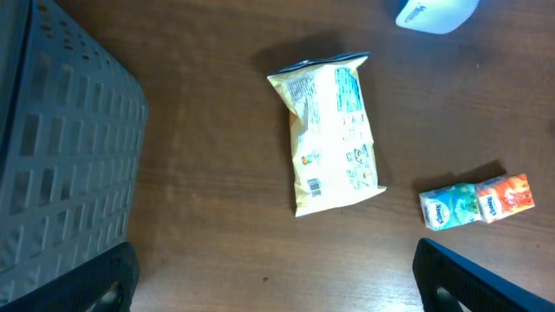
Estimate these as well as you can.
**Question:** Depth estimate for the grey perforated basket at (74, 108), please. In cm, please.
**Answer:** 21.4

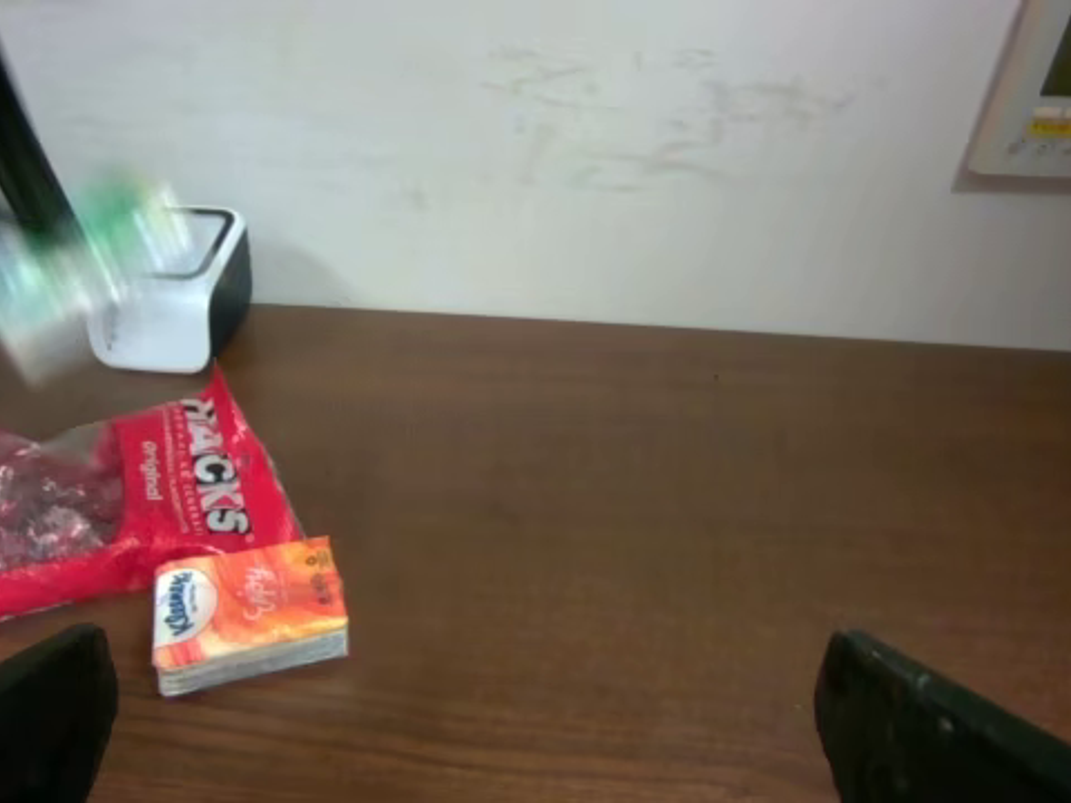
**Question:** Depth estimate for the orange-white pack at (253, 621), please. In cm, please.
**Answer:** 28.6

